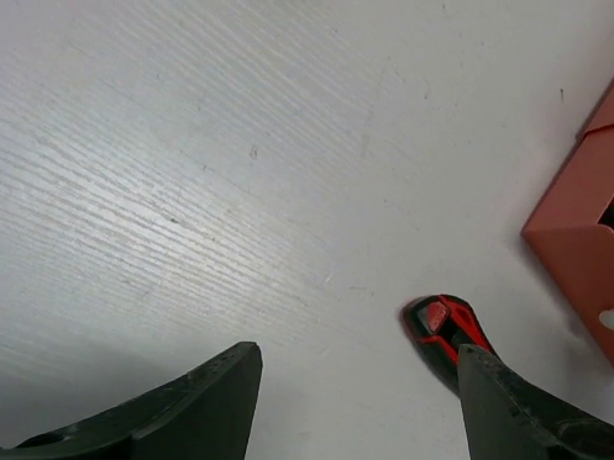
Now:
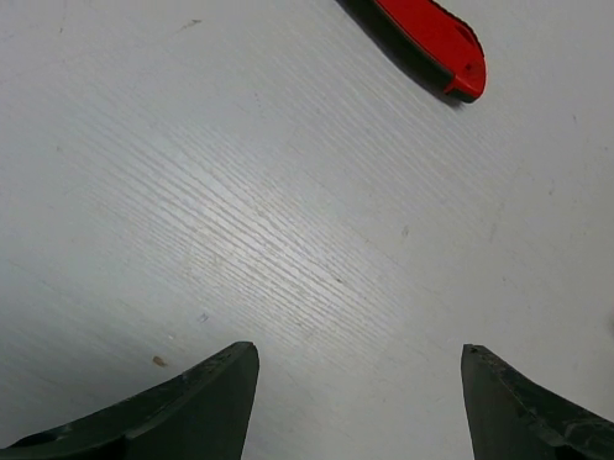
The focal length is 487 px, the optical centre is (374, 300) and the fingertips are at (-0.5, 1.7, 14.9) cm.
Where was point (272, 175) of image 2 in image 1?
[50, 87]
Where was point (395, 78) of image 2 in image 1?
out of view
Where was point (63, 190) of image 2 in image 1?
out of view
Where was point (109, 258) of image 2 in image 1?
out of view
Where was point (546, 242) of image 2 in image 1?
[428, 153]
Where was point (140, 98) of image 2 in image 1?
out of view
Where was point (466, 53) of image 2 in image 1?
out of view
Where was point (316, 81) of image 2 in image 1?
out of view
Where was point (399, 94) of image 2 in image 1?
out of view
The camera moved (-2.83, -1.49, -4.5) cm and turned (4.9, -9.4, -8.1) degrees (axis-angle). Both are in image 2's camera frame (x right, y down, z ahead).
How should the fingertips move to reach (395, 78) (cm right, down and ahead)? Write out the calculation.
Match in image 1: out of view, so can't triangulate
Estimated depth ≈ 28.5 cm
Right of the camera = (x - centre x) · depth / focal length = (395 - 374) · 28.5 / 487 = 1.2 cm
Down from the camera = (y - centre y) · depth / focal length = (78 - 300) · 28.5 / 487 = -13.0 cm
Offset = (right, down, depth) - fingertips = (1.2, -13.0, 28.5) - (-0.5, 1.7, 14.9) = (1.7, -14.7, 13.6) cm
Would closing now pinch that exact spot? no
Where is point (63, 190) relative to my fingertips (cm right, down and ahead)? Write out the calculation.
Match in image 1: out of view, so can't triangulate
Estimated depth ≈ 21.6 cm
Right of the camera ≈ -14.0 cm
Down from the camera ≈ -5.0 cm
Offset = (right, down, depth) - fingertips = (-14.0, -5.0, 21.6) - (-0.5, 1.7, 14.9) = (-13.5, -6.7, 6.7) cm
Would closing now pinch that exact spot? no
